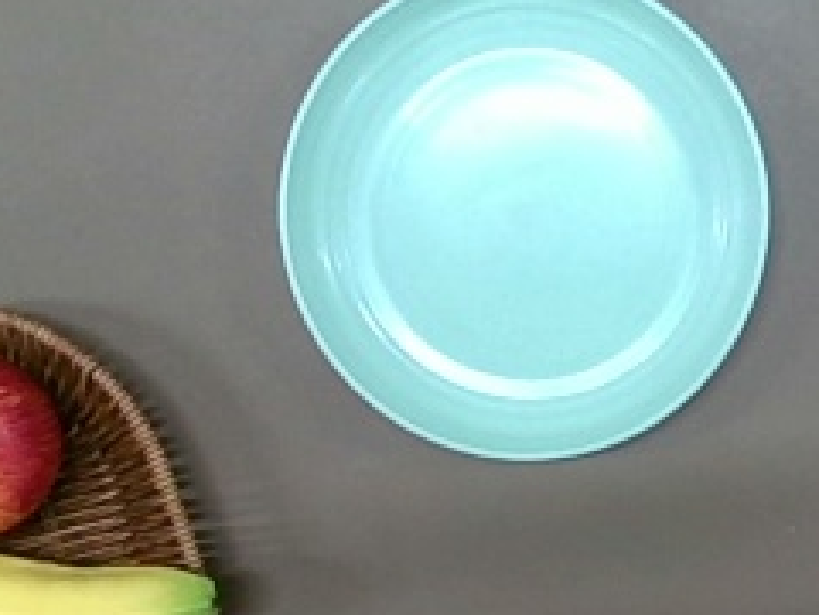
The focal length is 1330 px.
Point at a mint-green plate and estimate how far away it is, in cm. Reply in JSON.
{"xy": [520, 172], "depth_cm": 54.5}
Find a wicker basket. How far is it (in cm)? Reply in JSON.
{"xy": [117, 507], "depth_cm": 56.3}
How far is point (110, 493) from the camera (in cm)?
56.4
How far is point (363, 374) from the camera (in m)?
0.546
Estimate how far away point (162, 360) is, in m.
0.571
